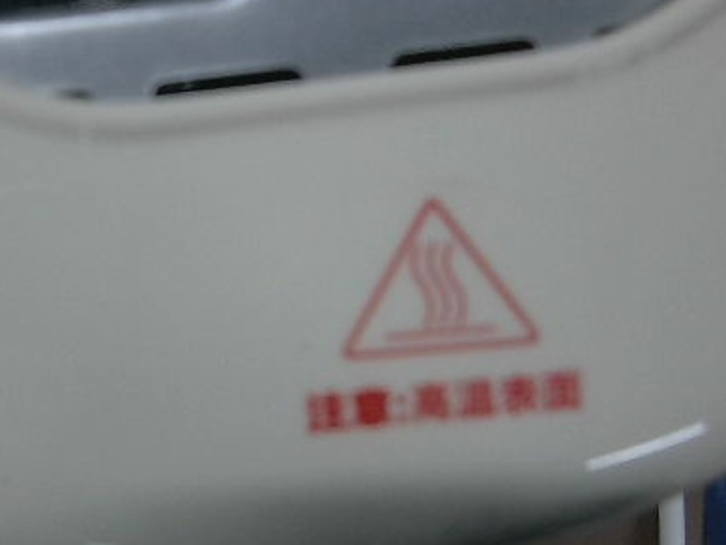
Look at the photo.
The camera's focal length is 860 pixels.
### Range to the point at column 261, row 8? I need it in inches.
3.2 inches.

### Range to the point at column 307, row 162? I need it in inches.
The camera is 3.0 inches from the point at column 307, row 162.

### The point at column 504, row 268 or the point at column 612, row 534, farther from camera?
I'd go with the point at column 612, row 534.

### The point at column 182, row 57 — depth? I need it in inches.
Approximately 3.2 inches.

### For this image, is the point at column 70, row 266 less than 1 inch away from the camera?
no

### Would the point at column 240, row 362 be more than 3.9 inches from the camera in this shot?
no

### Could you tell me how far apart the point at column 307, row 162 and the point at column 70, row 266 really are? I need it in inches.
Somewhere around 0.9 inches.

